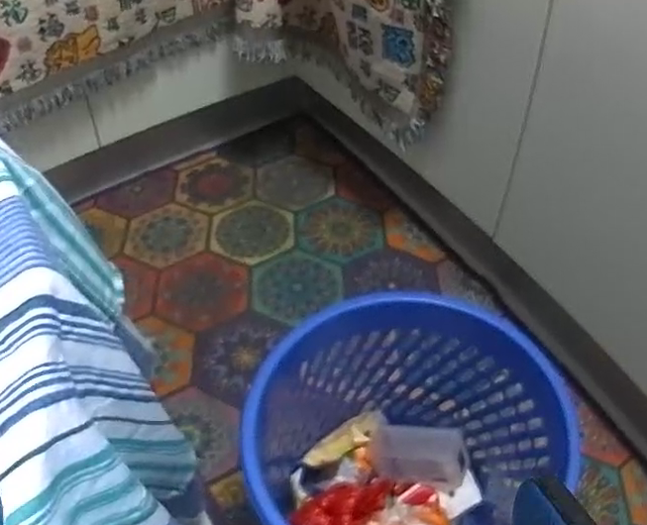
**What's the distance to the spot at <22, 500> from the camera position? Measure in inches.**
7.0

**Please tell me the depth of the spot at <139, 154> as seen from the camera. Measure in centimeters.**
95.3

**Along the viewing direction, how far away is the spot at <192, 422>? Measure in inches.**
27.4

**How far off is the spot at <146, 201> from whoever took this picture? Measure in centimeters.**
95.0

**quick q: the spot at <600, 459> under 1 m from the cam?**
Yes.

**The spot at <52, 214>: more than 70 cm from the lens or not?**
No.

